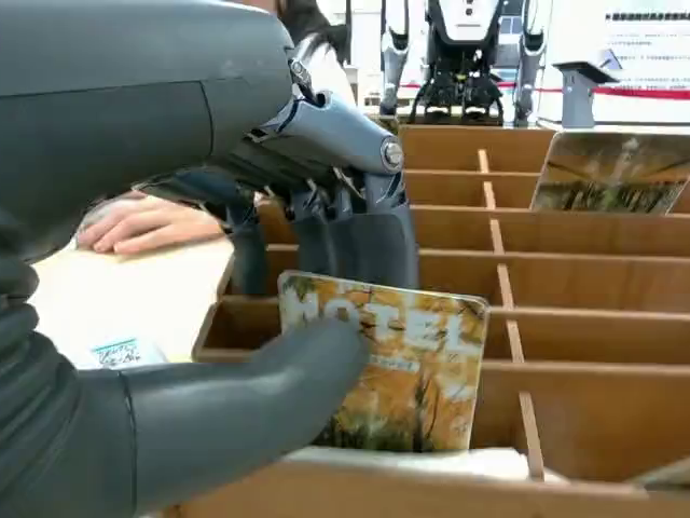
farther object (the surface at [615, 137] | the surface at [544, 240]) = surface at [544, 240]
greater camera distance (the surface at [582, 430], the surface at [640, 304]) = surface at [640, 304]
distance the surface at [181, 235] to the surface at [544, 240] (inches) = 15.1
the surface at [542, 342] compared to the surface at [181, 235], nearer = surface at [542, 342]
